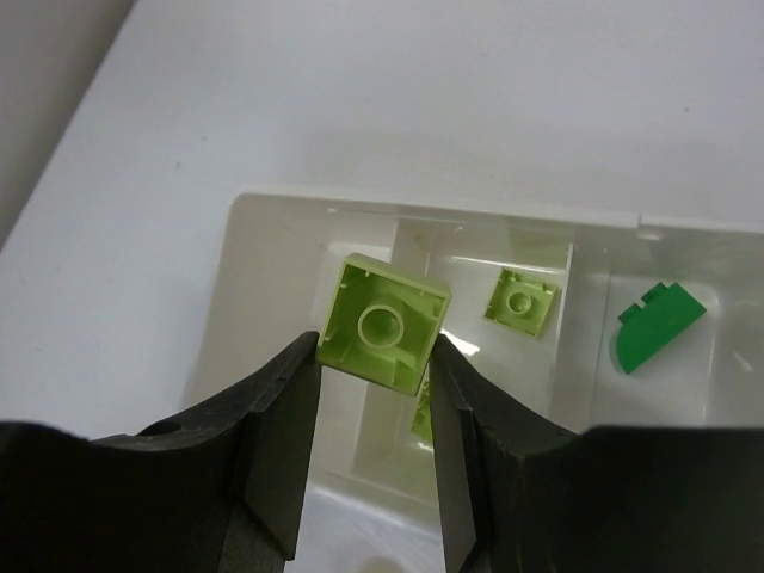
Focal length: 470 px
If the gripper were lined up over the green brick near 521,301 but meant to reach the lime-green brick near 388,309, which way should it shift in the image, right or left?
Left.
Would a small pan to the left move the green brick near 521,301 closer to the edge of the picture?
Yes.
